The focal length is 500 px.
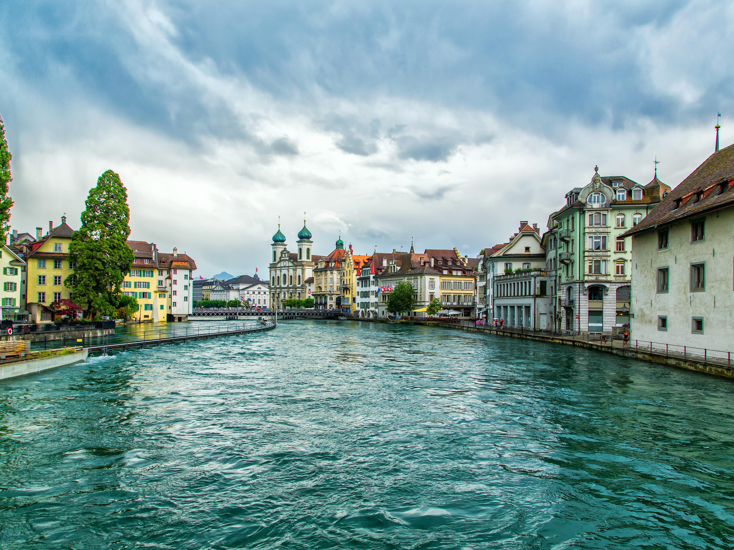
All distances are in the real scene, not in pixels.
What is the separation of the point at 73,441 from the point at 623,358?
32857 millimetres

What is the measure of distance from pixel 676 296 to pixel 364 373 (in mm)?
20746

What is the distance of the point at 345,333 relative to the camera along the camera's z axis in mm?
71243

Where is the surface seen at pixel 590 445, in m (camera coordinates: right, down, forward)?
(6.43, 4.90, 14.51)

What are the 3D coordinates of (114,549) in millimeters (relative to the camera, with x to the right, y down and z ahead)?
(-4262, 4631, 8498)

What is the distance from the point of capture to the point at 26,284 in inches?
2796

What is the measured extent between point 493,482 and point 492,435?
400cm

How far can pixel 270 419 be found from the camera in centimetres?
1737

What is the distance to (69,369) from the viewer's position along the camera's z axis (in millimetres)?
28712

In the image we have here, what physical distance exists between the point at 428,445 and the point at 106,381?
17.8 metres

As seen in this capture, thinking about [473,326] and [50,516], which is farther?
[473,326]

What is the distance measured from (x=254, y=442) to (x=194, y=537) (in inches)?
220

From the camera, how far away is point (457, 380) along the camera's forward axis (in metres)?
26.3

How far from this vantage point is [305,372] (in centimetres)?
2935

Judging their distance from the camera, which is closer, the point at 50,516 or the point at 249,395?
the point at 50,516

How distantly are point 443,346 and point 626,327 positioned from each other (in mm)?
17432

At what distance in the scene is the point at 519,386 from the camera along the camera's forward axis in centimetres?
2419

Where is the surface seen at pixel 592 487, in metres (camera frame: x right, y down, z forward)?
(5.13, 4.83, 11.47)

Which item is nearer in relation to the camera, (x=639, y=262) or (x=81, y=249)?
(x=639, y=262)

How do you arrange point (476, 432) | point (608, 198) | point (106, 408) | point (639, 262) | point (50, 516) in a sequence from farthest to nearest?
point (608, 198) > point (639, 262) > point (106, 408) > point (476, 432) > point (50, 516)

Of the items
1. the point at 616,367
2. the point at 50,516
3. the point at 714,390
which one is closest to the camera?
the point at 50,516

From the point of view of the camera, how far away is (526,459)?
13259 mm

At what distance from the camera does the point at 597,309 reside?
2057 inches
